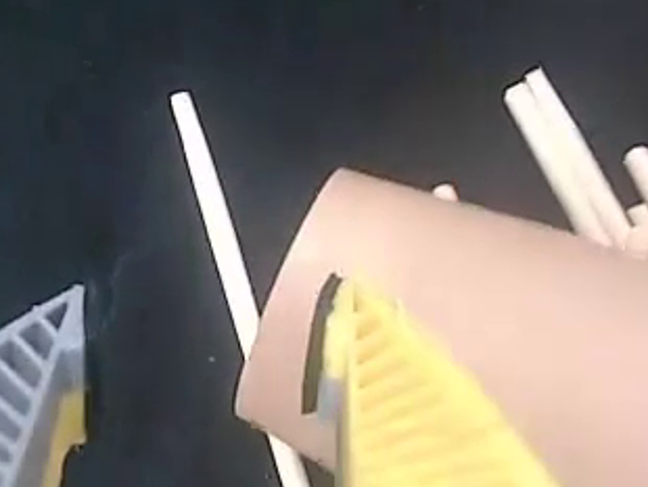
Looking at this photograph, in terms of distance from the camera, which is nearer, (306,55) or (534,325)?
(534,325)

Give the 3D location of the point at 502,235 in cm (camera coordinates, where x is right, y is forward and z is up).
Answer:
(3.1, 17.4, 0.2)

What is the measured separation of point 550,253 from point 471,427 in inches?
2.73

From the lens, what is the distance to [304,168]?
214 millimetres

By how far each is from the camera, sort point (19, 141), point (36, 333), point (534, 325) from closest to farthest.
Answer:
1. point (36, 333)
2. point (534, 325)
3. point (19, 141)

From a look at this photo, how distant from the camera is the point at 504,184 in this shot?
0.722 feet

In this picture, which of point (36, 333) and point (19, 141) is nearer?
point (36, 333)

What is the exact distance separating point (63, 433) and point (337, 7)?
0.131 m

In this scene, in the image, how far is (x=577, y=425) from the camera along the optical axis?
0.156 meters

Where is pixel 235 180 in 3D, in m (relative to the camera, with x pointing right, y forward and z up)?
(-0.020, 0.211, 0.014)

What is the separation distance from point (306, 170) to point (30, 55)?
2.64 inches

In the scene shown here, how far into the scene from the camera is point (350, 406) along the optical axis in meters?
0.112

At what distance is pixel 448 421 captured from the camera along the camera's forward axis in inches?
4.30

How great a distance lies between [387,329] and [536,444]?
0.140 feet

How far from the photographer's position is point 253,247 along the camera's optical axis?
21.1cm

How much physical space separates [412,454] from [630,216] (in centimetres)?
13.9

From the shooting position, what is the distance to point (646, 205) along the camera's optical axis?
227 mm

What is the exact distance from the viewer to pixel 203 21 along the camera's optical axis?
0.210m

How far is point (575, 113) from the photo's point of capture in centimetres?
22.2

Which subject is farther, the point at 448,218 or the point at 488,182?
the point at 488,182

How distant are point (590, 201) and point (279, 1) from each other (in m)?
0.083

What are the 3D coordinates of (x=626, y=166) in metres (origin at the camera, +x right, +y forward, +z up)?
(0.067, 0.224, 0.018)

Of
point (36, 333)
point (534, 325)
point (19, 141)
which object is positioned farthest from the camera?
point (19, 141)
